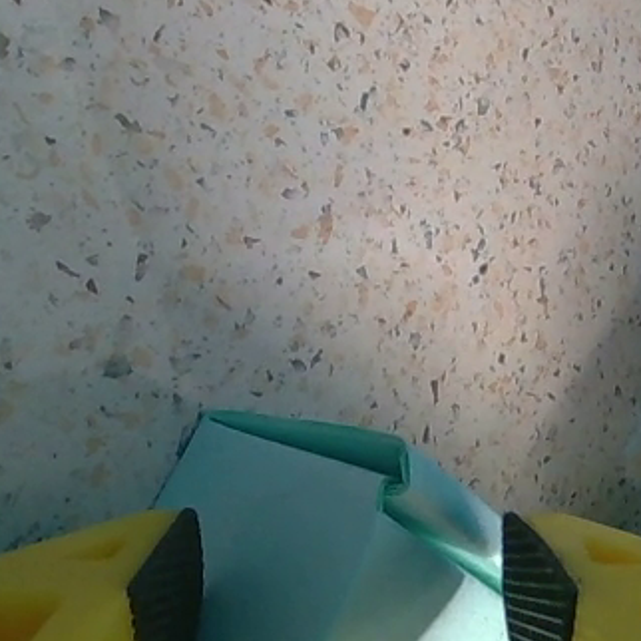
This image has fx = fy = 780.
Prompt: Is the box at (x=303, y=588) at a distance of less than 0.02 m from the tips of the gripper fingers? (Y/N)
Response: Y

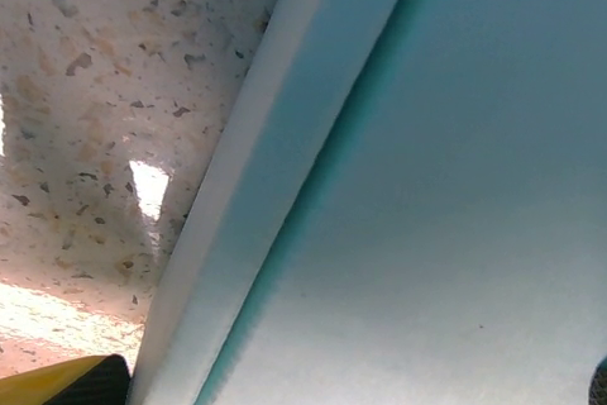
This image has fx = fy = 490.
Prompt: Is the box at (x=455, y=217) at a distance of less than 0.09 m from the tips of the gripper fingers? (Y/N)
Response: Y

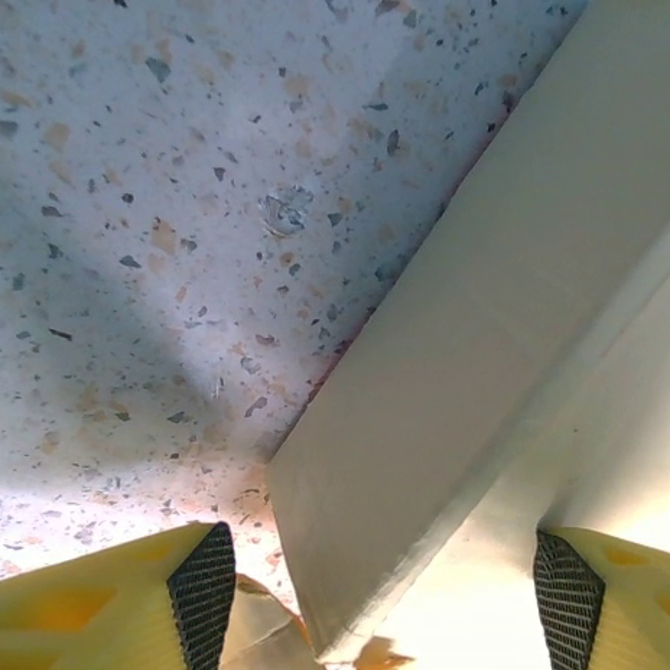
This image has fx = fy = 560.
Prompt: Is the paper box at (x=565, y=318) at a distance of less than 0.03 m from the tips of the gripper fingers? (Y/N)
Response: N

